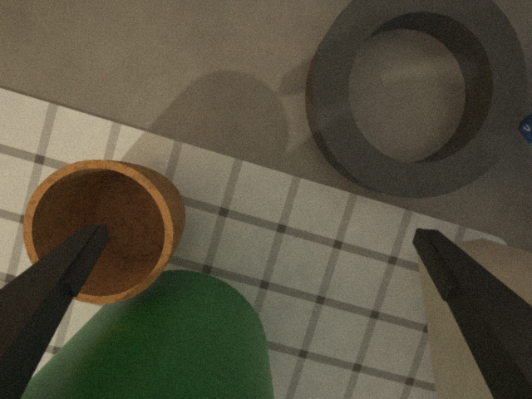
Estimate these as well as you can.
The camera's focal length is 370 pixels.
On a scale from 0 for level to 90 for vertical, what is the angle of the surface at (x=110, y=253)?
83°.
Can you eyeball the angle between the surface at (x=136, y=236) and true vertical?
90°.
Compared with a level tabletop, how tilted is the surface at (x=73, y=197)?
86°.
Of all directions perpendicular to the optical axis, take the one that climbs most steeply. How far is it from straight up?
84°.
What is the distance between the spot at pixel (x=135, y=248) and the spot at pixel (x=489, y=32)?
22 centimeters.
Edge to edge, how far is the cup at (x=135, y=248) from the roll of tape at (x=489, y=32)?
8 centimeters.
